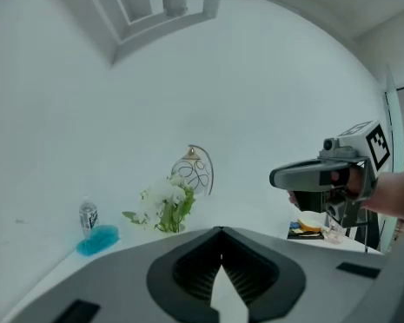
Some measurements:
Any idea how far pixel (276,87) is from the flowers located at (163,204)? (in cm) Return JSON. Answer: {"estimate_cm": 76.8}
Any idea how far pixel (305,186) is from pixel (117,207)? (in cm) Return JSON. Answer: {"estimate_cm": 70.1}
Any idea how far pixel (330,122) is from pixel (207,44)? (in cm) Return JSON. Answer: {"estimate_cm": 92.9}
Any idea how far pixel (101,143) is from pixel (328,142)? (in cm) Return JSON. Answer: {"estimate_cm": 79.1}
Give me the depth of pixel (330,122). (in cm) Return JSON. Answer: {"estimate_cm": 62.7}
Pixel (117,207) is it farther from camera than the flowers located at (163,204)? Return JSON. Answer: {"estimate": true}
